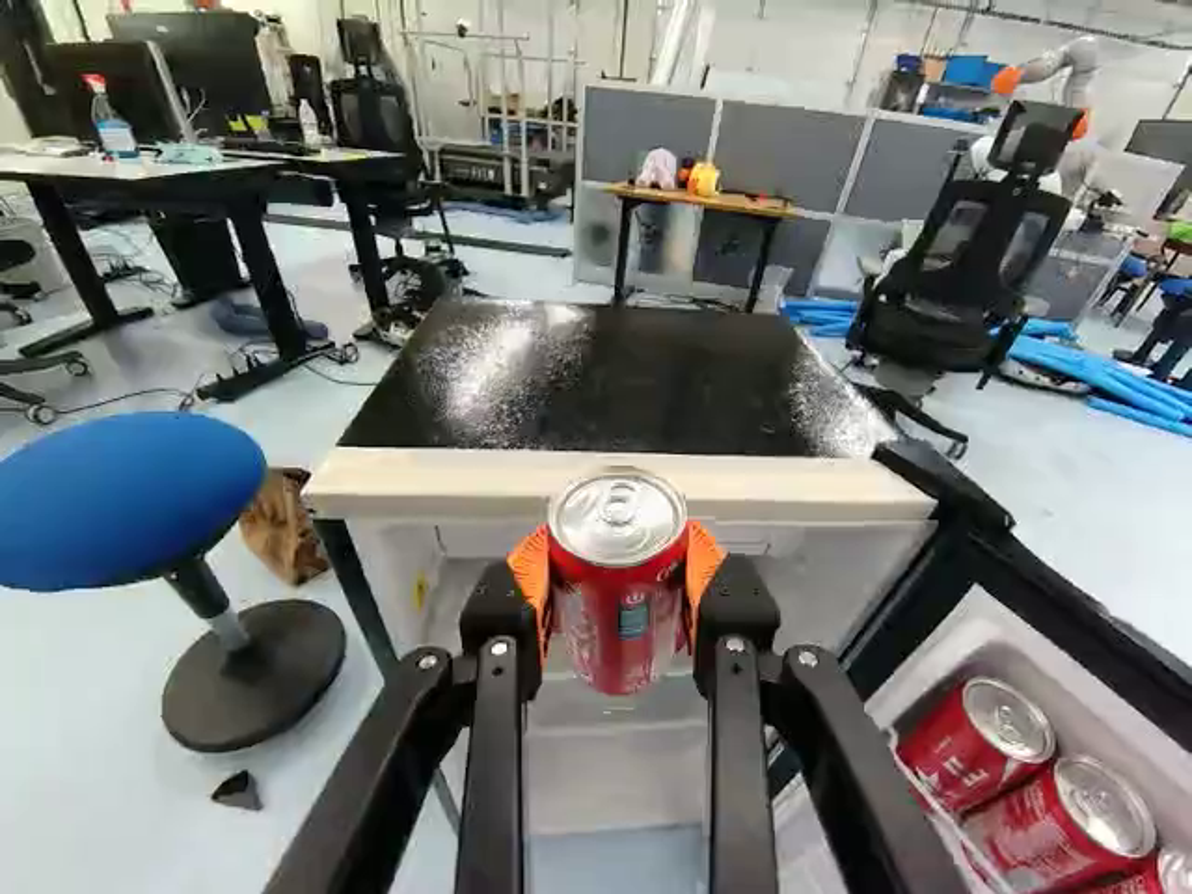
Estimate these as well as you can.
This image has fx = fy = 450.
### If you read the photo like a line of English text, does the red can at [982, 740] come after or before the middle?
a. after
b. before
a

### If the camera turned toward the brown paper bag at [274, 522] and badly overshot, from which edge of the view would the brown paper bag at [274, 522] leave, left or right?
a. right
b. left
a

